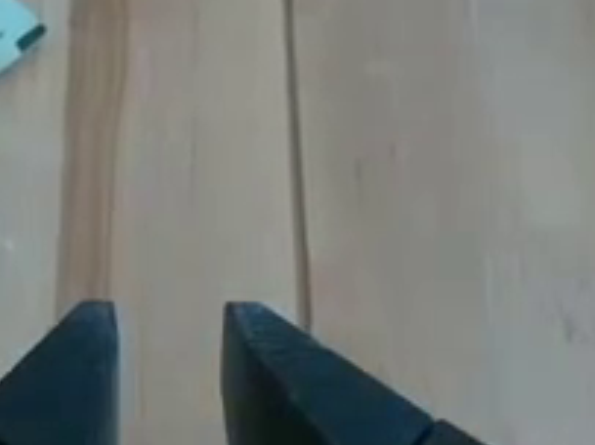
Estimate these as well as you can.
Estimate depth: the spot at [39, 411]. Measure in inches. 3.0 inches.
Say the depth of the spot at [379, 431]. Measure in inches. The depth is 3.0 inches.
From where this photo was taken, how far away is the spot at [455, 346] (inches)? I'd say 7.2 inches.
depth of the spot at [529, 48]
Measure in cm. That's 21.0 centimeters.
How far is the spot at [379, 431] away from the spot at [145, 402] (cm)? 9.5 centimeters
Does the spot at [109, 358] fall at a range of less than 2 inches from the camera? No
